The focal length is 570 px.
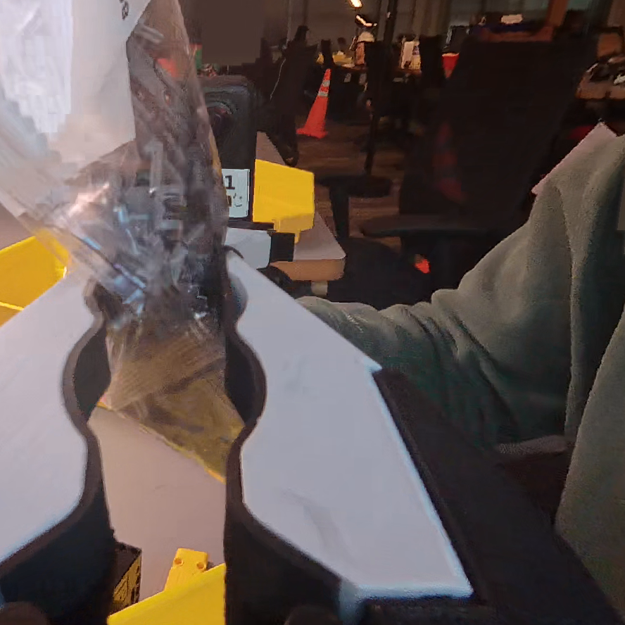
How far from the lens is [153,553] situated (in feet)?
1.30

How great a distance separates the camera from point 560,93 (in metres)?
1.27

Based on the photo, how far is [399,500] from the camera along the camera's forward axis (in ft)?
0.26

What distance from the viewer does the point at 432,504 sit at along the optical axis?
78mm

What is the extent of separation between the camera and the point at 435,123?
5.278ft

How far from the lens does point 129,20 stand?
0.339ft

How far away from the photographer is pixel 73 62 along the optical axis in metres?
0.10

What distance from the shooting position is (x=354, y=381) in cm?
9.8

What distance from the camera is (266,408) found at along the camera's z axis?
88mm
